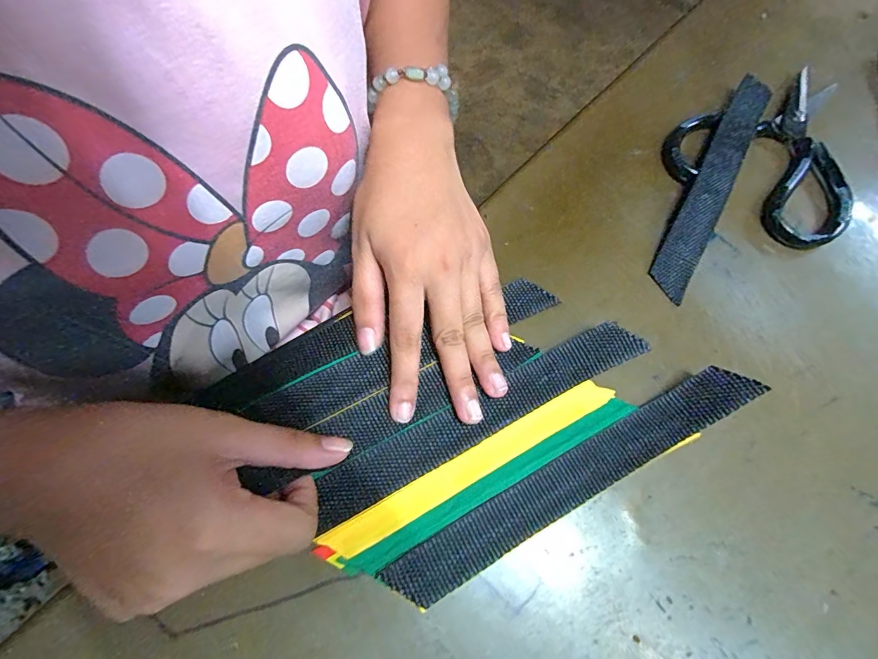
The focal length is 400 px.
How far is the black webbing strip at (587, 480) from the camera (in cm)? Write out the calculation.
Endpoints: (398, 593), (740, 374)
Physical span ≈ 20.9 cm
Apparent span = sqrt((740 - 398)^2 + (593 - 374)^2) = 406 px
Depth = focal length * physical span / apparent span = 400 * 20.9 / 406 = 20.6 cm
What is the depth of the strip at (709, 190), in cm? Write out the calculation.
Endpoints: (758, 79), (661, 291)
Physical span ≈ 17.1 cm
Apparent span = sqrt((758 - 661)^2 + (291 - 79)^2) = 233 px
Depth = focal length * physical span / apparent span = 400 * 17.1 / 233 = 29.4 cm
